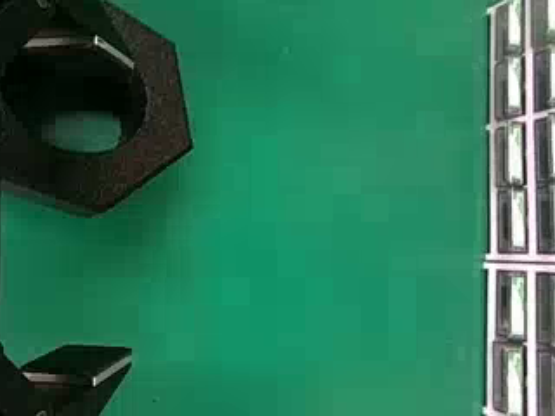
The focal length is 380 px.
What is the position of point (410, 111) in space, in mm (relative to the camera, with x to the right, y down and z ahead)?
(132, -96, 362)

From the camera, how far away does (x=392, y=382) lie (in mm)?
317

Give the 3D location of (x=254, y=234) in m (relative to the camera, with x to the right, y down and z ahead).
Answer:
(-0.016, 0.019, 0.271)

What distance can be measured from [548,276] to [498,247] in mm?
60

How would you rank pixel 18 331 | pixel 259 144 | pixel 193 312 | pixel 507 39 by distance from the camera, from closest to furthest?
pixel 18 331
pixel 193 312
pixel 259 144
pixel 507 39

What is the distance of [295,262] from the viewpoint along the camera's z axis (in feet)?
0.93

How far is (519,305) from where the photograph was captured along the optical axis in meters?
0.37

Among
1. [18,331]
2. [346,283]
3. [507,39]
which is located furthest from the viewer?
[507,39]

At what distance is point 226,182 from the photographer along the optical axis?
26.5 centimetres

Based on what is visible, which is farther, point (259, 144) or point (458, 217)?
point (458, 217)

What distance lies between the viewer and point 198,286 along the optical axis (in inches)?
9.83

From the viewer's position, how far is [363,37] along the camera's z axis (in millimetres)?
339

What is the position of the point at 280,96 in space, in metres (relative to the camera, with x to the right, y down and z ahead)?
(0.003, -0.087, 0.292)

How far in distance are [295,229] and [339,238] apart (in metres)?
0.04

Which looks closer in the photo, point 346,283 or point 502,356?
point 346,283

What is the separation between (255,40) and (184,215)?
14.5 centimetres

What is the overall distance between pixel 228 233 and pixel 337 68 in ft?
0.57

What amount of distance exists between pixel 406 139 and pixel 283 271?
18.3 cm

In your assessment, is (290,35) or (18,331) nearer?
(18,331)

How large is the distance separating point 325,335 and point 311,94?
0.635ft

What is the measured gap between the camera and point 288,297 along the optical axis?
0.28m

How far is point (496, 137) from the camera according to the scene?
0.42 metres

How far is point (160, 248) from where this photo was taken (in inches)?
9.50
